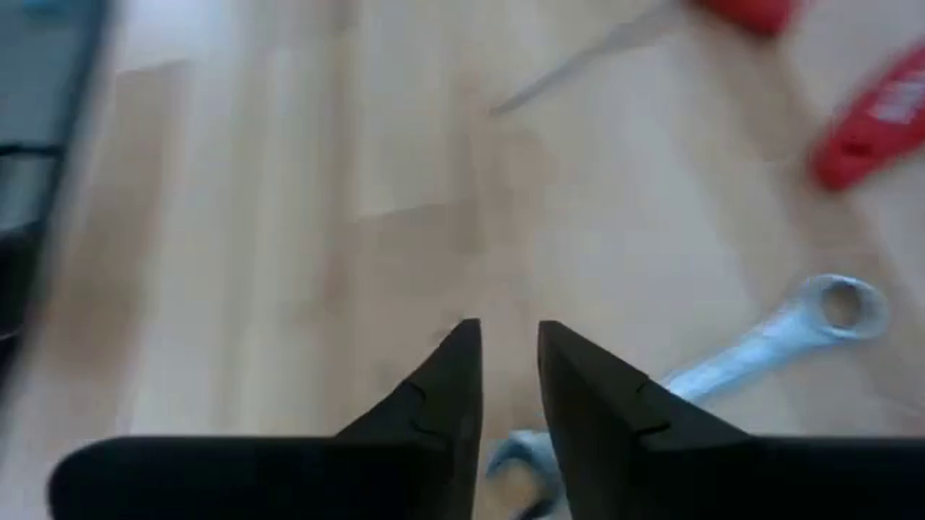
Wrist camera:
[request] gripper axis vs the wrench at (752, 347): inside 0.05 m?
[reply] No.
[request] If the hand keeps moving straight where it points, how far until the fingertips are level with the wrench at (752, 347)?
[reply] 2.5 cm.
